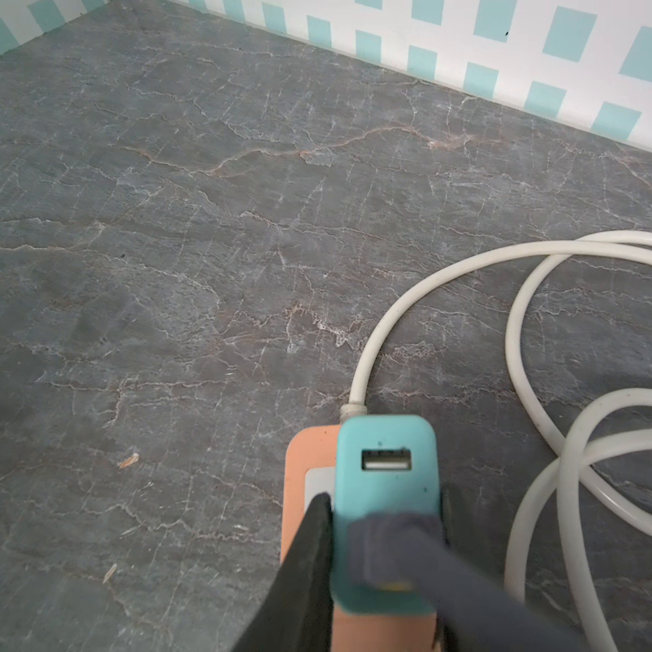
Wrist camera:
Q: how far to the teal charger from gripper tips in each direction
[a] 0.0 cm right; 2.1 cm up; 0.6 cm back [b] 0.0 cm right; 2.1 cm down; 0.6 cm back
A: a
